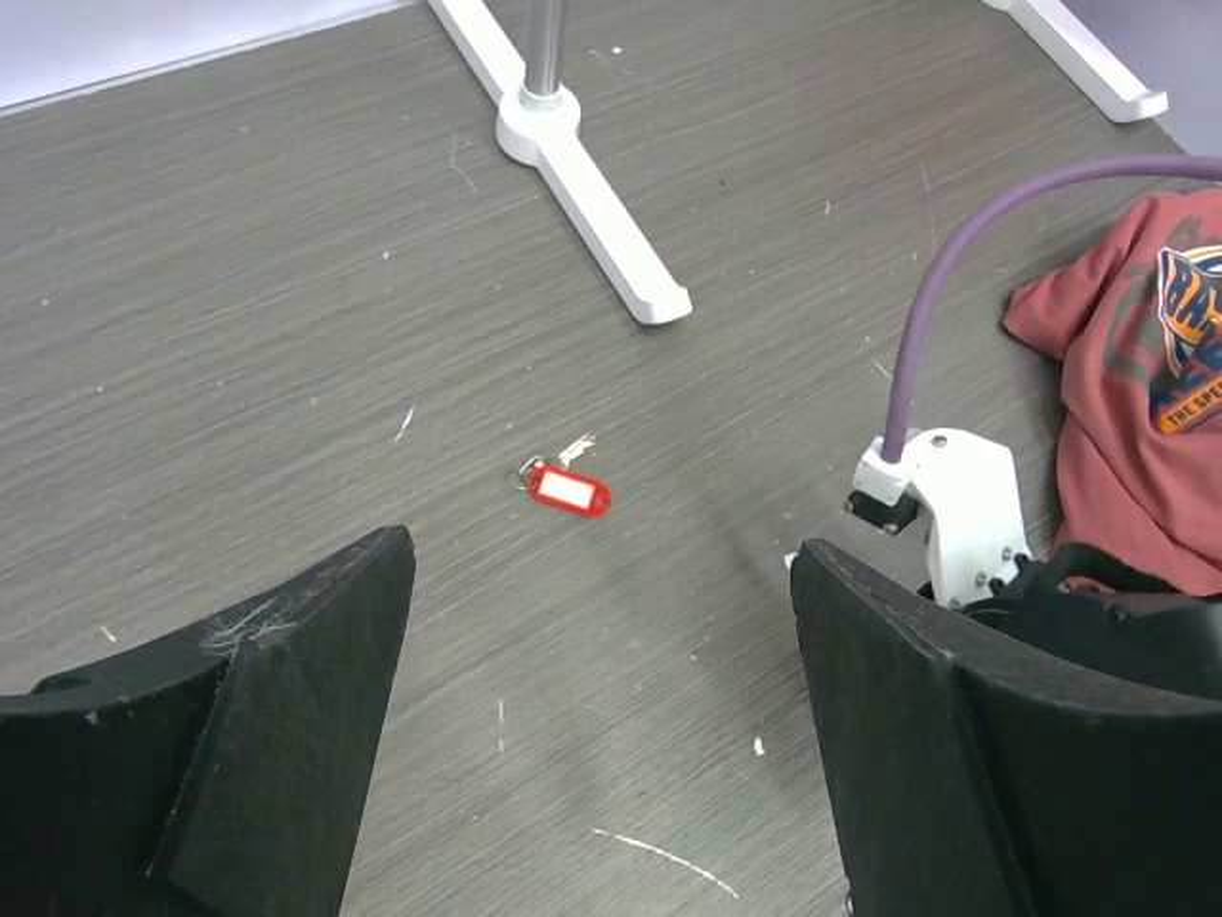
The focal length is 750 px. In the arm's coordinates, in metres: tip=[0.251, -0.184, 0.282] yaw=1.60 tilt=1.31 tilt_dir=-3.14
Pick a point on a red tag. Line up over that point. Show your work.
Red tag: pixel (554, 486)
Where the gripper would land: (549, 706)
Error right in the image ~ -0.002 m
Error up in the image ~ 0.122 m
Image right, in the arm's axes = (cos(yaw), sin(yaw)) = (cos(1.60), sin(1.60)) = (-0.029, 1.000)
Image up, in the arm's axes = (-sin(yaw), cos(yaw)) = (-1.000, -0.029)
Move = error right * image right + error up * image up = -0.002 * (-0.029, 1.000) + 0.122 * (-1.000, -0.029) = (-0.122, -0.006) m
Goal = tip + move = (0.251, -0.184) + (-0.122, -0.006) = (0.129, -0.190) m
Distance to move = sqrt((-0.122)**2 + (-0.006)**2) = 0.122 m
Lined up before moving (within 0.02 m)? 0.122 >= 0.02, so no
